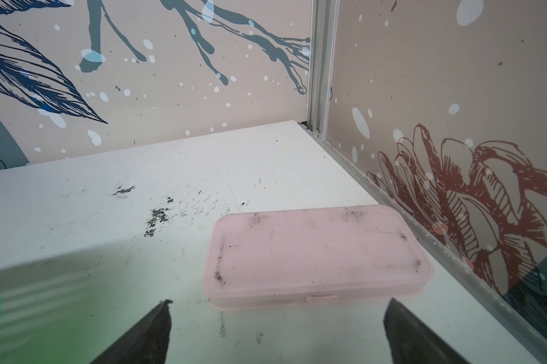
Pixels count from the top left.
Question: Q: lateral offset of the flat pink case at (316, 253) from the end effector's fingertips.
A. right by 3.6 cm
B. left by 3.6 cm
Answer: A. right by 3.6 cm

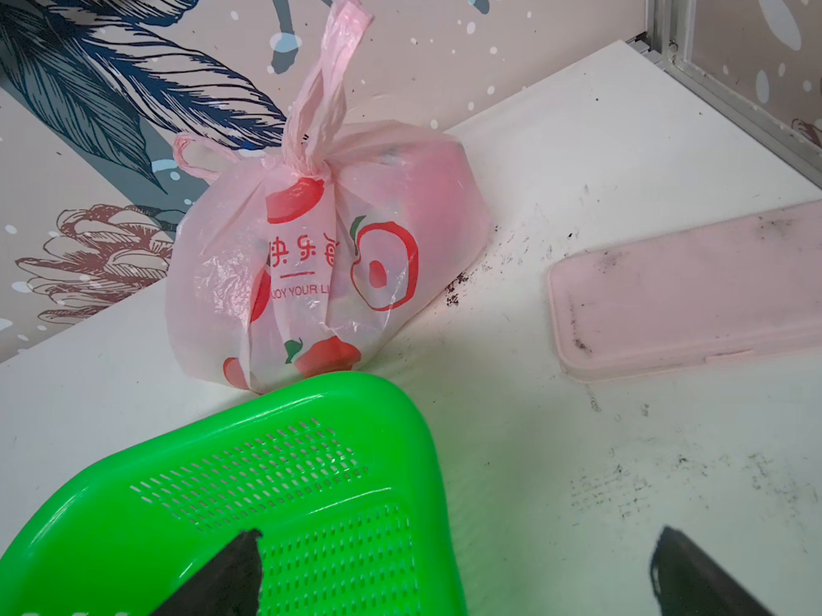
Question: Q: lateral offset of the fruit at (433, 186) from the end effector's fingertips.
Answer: Left by 1.7 cm

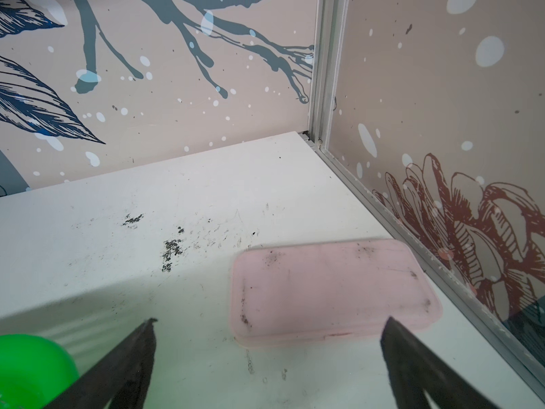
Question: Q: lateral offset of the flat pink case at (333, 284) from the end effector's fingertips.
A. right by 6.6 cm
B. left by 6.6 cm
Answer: A. right by 6.6 cm

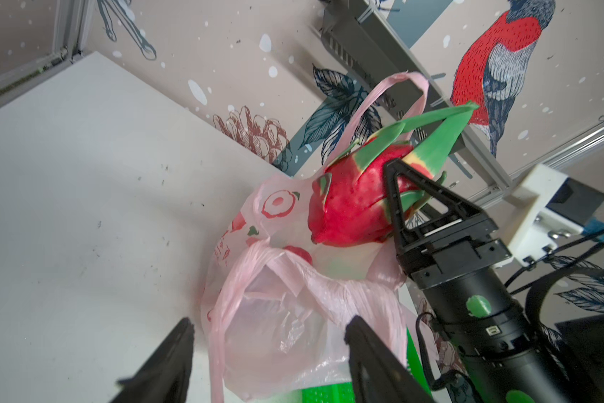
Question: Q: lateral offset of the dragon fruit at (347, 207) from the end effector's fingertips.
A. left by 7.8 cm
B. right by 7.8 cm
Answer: B. right by 7.8 cm

